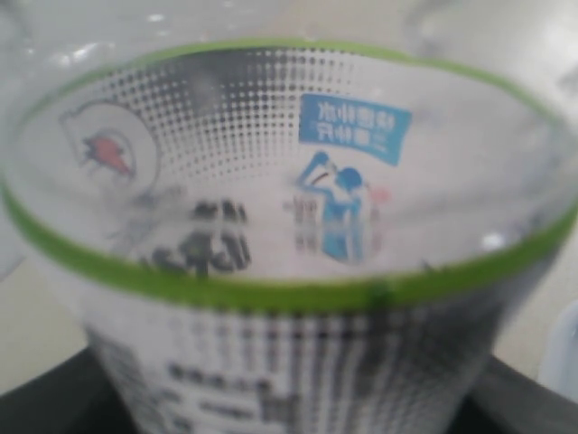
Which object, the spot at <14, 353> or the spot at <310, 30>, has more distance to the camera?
spot at <310, 30>
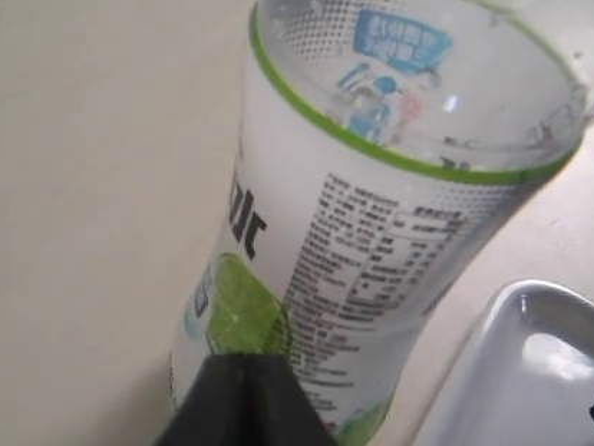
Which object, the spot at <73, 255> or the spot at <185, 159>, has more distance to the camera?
spot at <185, 159>
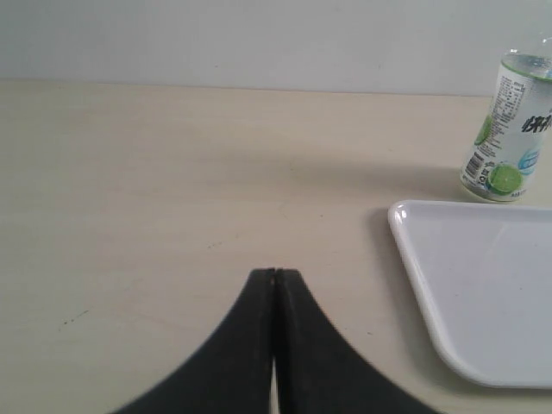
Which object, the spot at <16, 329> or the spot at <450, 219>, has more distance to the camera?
spot at <450, 219>
